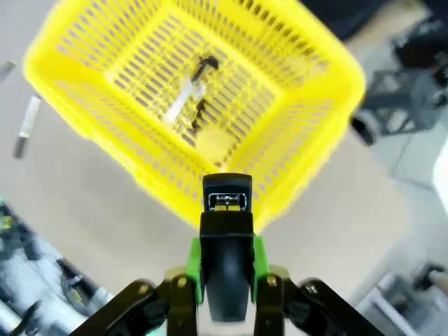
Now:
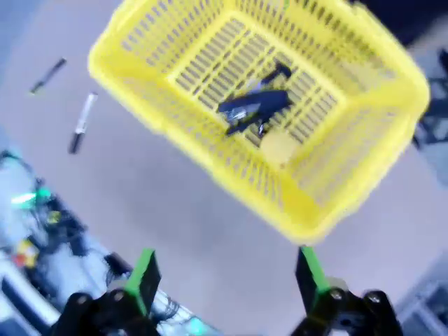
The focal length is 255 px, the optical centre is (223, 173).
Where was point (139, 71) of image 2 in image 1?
[75, 72]
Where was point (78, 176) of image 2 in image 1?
[24, 179]
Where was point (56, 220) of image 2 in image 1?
[9, 226]
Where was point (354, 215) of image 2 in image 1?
[297, 209]
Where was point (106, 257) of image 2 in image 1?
[58, 261]
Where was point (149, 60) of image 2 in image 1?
[85, 62]
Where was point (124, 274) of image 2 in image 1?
[76, 277]
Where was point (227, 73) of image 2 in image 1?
[164, 71]
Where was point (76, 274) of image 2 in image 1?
[32, 278]
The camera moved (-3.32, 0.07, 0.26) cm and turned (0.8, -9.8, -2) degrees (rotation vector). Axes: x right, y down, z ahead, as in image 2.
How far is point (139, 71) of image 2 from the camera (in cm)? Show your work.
Same point in image 1: (75, 72)
Lens distortion: too large to triangulate
Depth by eye ≈ 33.8 cm
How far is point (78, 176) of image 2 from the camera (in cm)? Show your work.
Same point in image 1: (24, 179)
Lens distortion: too large to triangulate
Depth by eye ≈ 48.7 cm
